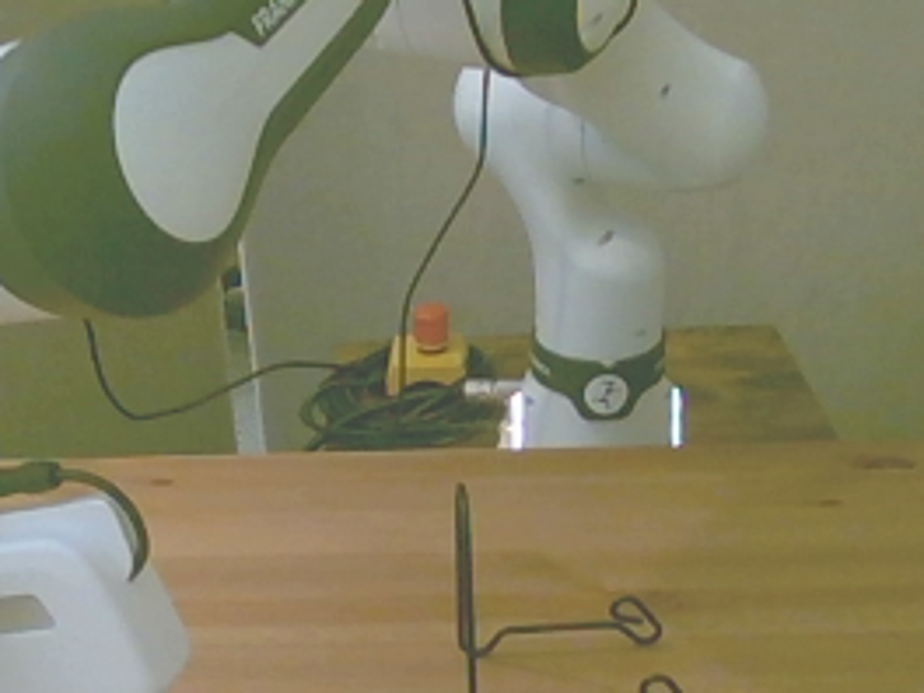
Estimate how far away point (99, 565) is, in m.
0.468
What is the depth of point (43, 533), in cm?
46.2
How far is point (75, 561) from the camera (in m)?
0.462
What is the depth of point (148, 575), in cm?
49.1
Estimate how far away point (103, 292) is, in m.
0.450
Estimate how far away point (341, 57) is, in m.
0.545
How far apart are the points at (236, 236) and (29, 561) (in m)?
0.133
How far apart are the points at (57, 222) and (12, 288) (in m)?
0.046
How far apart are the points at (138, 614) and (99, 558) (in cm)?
2.5
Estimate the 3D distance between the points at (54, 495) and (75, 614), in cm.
4.1
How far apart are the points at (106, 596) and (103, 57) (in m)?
0.175
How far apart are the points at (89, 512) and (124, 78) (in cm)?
14.2
